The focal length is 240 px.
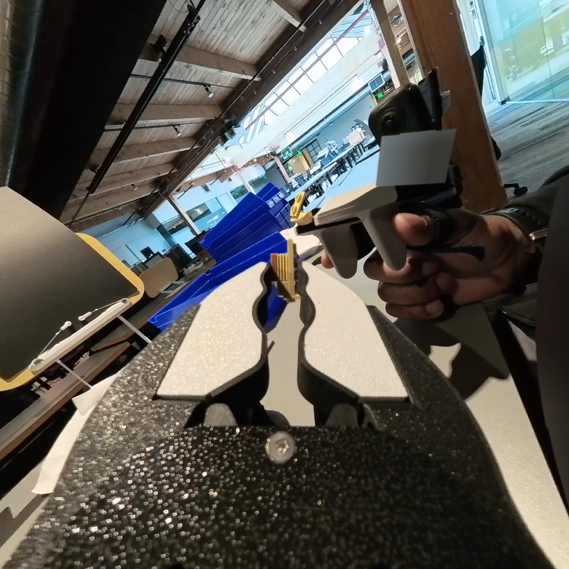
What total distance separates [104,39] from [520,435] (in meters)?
3.024

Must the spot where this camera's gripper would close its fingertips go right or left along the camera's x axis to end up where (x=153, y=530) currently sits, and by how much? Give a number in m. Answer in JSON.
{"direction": "left", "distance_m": 0.021}

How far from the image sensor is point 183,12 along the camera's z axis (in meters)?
2.925

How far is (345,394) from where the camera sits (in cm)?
6.3

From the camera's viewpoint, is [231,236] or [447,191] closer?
[447,191]

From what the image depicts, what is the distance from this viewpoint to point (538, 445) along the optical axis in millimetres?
122

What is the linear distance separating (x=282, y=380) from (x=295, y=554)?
24.7cm

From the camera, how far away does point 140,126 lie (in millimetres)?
4524

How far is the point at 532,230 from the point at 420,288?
0.103m

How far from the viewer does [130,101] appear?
3.818 metres

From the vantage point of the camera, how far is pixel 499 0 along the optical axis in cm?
321.4

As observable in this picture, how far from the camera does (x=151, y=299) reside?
216.1 centimetres

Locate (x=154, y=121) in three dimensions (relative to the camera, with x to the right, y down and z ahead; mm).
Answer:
(-2400, -3009, 4419)

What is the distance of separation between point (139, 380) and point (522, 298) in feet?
0.889

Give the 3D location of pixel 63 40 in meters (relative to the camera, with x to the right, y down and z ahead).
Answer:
(-1.771, -1.956, 1.913)

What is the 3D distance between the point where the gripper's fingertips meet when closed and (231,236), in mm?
696

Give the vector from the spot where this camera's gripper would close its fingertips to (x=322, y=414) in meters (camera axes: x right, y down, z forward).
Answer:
(0.034, 0.123, 0.063)

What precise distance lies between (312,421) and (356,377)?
0.553 ft

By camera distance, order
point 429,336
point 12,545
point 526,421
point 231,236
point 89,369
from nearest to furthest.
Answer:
1. point 526,421
2. point 429,336
3. point 12,545
4. point 231,236
5. point 89,369

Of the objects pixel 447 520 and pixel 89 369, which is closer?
pixel 447 520

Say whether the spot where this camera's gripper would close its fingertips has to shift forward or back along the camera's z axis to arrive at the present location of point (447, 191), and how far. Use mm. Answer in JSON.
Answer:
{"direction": "forward", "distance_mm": 50}

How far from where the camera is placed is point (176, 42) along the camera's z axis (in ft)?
9.439

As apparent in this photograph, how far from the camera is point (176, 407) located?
6.0 centimetres

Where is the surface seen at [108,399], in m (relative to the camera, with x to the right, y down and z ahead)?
(-0.045, 0.029, 0.061)

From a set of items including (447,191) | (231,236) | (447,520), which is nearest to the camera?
(447,520)

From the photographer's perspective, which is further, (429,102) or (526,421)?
(429,102)

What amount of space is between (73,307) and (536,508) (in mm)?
739
